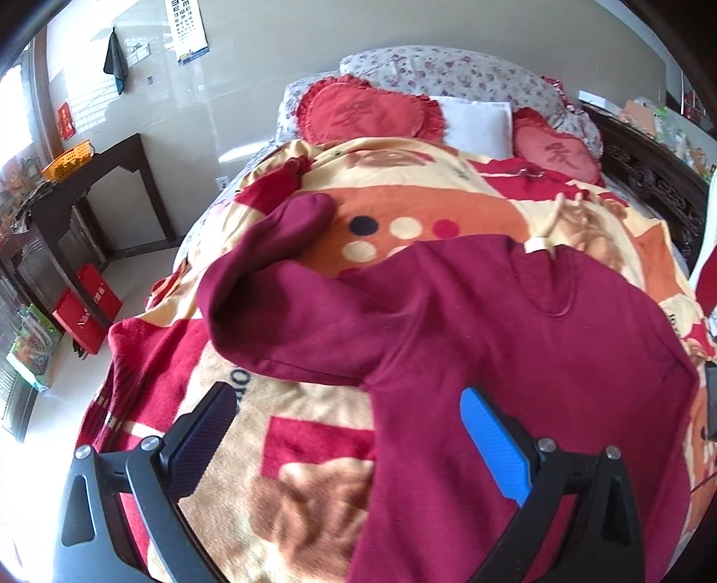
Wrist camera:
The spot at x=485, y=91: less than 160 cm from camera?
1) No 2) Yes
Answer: 2)
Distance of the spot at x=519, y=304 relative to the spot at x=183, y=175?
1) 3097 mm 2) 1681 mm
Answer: 2)
